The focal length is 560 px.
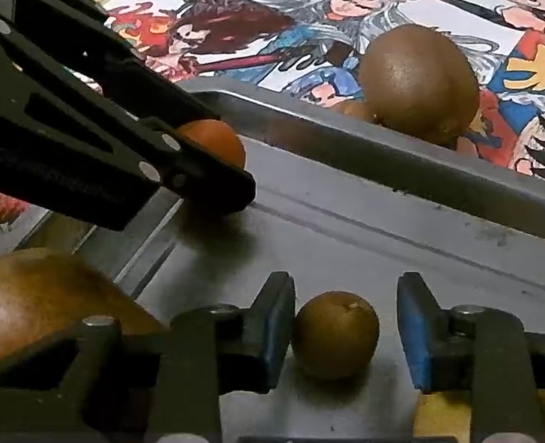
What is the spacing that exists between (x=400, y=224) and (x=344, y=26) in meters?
0.17

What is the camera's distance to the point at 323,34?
325mm

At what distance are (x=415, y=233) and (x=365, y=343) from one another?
2.62 inches

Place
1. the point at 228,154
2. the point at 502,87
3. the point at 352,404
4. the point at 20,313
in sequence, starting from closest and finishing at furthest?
1. the point at 20,313
2. the point at 352,404
3. the point at 228,154
4. the point at 502,87

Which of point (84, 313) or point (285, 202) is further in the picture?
point (285, 202)

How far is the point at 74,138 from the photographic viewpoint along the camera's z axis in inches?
5.15

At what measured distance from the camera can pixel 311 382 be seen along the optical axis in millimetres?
177

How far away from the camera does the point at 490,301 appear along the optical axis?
19.5cm

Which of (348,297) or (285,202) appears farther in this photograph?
(285,202)

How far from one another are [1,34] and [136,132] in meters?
0.05

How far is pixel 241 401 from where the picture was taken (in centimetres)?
17.2

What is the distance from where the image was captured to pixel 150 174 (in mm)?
145

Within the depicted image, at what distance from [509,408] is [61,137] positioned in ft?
0.34

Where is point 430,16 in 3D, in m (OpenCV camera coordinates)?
(0.107, -0.140, 0.355)

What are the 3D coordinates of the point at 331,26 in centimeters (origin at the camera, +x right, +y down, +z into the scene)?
(3.5, -12.1, 33.4)

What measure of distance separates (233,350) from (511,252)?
14.4 centimetres

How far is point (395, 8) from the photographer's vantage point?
1.172ft

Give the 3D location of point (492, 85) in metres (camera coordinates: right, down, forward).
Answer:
(0.126, -0.077, 0.298)

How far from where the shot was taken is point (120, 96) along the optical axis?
20.4cm

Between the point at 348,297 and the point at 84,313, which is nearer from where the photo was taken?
the point at 84,313

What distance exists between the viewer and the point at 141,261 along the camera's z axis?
0.21 meters

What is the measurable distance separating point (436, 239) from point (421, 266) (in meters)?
0.01

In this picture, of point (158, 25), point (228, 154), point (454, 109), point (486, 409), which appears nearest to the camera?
point (486, 409)
